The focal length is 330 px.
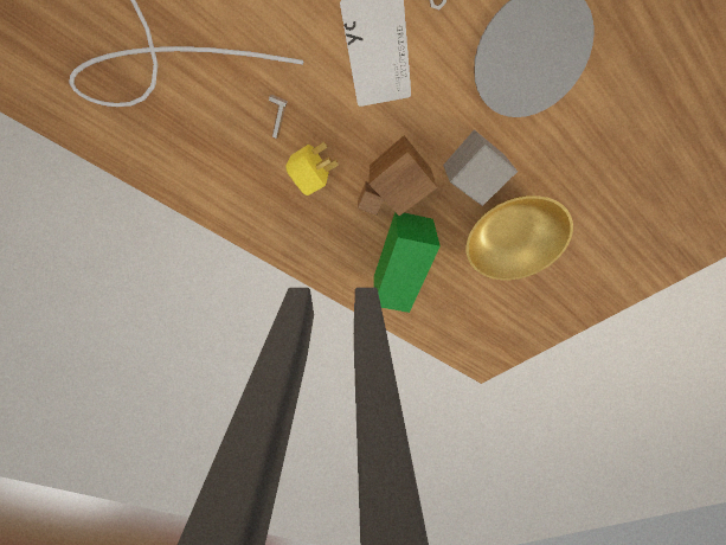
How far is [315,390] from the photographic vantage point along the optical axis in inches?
75.25

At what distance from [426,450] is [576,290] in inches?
89.26

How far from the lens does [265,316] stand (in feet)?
4.99

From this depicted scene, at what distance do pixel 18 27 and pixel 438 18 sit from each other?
0.38 meters

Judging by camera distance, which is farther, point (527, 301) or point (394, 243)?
point (527, 301)

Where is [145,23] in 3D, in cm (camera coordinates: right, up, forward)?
(-19.4, 22.2, 29.5)

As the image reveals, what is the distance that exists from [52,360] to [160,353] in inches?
24.27

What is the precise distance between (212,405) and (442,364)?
1.41 metres

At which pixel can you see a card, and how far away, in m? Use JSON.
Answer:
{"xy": [377, 45], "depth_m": 0.303}

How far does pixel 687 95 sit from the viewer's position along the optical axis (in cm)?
32.2

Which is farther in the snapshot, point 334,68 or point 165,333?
point 165,333

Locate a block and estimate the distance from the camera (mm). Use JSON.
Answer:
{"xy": [370, 200], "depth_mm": 378}

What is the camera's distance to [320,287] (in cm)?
50.1

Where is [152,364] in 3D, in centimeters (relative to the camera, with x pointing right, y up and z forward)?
(-111.9, -48.7, 178.8)

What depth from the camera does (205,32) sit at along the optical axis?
30.1 centimetres

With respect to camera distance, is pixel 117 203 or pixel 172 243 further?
pixel 172 243

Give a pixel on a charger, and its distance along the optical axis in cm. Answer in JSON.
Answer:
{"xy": [309, 168], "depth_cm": 33.5}

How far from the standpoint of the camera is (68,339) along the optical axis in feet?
5.48

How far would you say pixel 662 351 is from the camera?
1.60 m

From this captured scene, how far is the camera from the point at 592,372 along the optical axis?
173.0 cm

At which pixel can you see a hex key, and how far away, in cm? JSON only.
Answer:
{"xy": [278, 114], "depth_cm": 33.9}

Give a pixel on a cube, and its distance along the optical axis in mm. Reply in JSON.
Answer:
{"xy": [402, 175], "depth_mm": 332}

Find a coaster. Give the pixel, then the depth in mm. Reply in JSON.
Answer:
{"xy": [533, 50], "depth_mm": 299}
